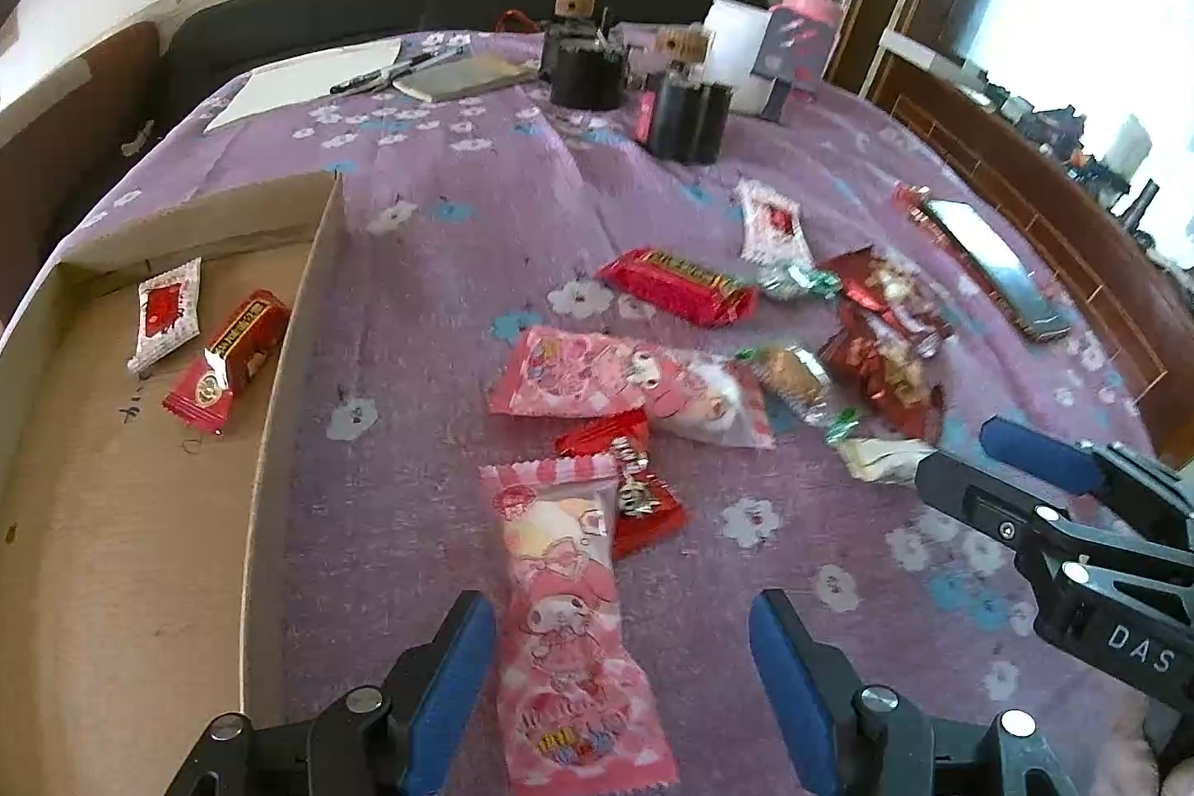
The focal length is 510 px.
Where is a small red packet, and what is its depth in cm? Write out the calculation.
Position in the image: (703, 296)
Edges: (611, 262), (749, 314)
Size in pixels = √((749 - 611)² + (314 - 262)²) = 147 px
Actual size ≈ 6.4 cm
Distance from the camera = focal length × actual size / size in pixels = 510 × 6.4 / 147 = 22.2 cm
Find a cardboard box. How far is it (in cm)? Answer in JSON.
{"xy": [191, 556], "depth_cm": 11.9}
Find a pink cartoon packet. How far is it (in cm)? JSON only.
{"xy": [579, 723], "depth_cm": 11.0}
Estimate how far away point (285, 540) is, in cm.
13.0
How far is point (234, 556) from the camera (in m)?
0.124
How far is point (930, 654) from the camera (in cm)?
15.1
